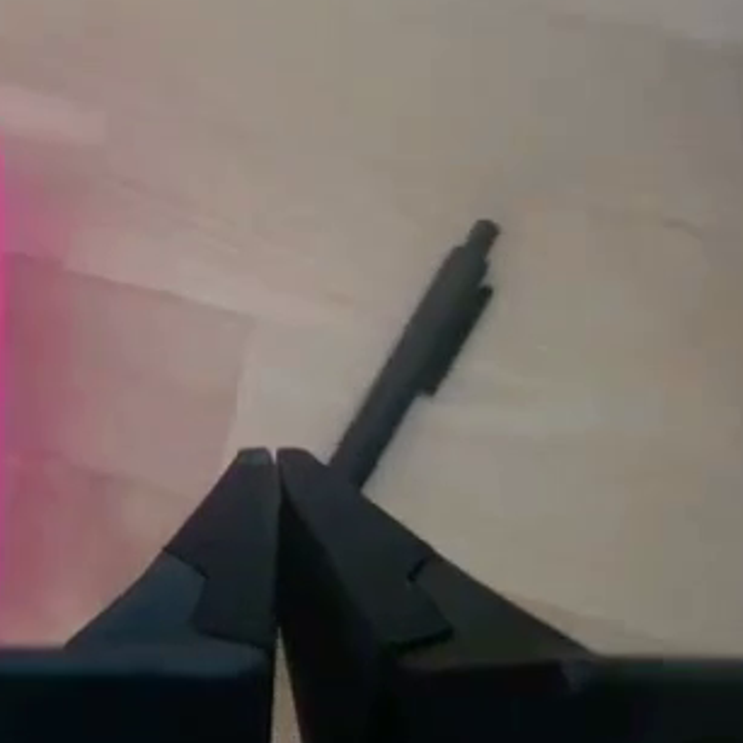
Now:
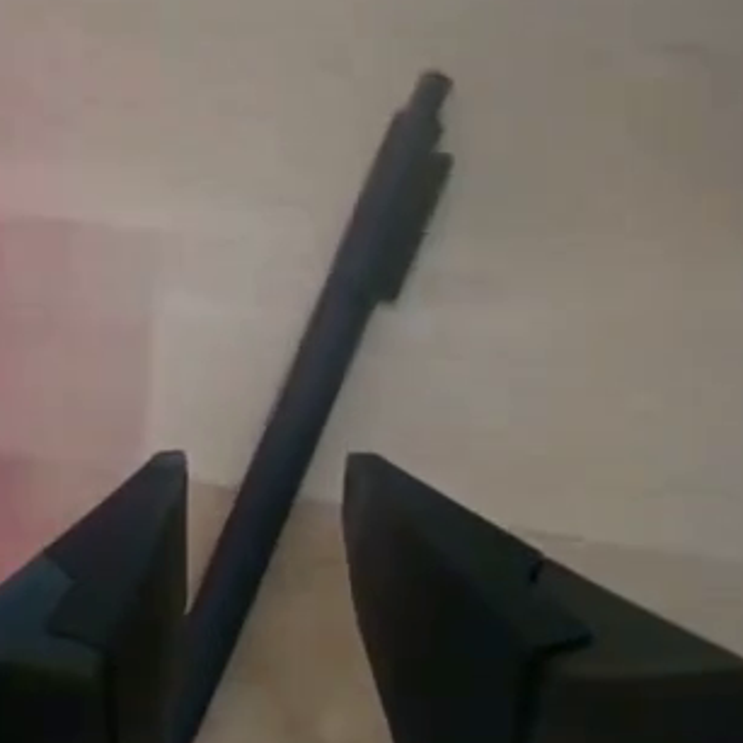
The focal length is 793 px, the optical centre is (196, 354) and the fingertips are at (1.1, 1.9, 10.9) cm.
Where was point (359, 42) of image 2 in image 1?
[429, 186]
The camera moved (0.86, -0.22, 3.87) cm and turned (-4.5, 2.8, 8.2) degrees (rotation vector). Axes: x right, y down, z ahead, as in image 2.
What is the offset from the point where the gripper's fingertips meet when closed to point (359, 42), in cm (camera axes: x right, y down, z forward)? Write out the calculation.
Same point in image 1: (429, 186)
Lens distortion: small
With the camera's turn undone = (429, 186) rotated by (4.5, -2.8, -8.2) degrees = (361, 93)
Disparity in y = 93 − 42 = 51 px
Pixels from centre = 93 − 354 = -261 px
Depth = (focal length × move down − pixels from centre × move ahead) ÷ disparity = (793 × (-0.22) − (-261) × 3.87) ÷ 51 = (-174.46 − (-1010.07)) ÷ 51 = 835.61 ÷ 51 = 16.4 cm
Right of the camera = (x − centre x) × depth ÷ focal length = (359 − 196) × 16.4 ÷ 793 = 3.4 cm
Down from the camera = (y − centre y) × depth ÷ focal length = (42 − 354) × 16.4 ÷ 793 = -6.5 cm
Offset = (right, down, depth) − fingertips = (3.4, -6.5, 16.4) − (1.1, 1.9, 10.9) = (2.3, -8.4, 5.5) cm
If I closed now, would that point be between the fingertips? no
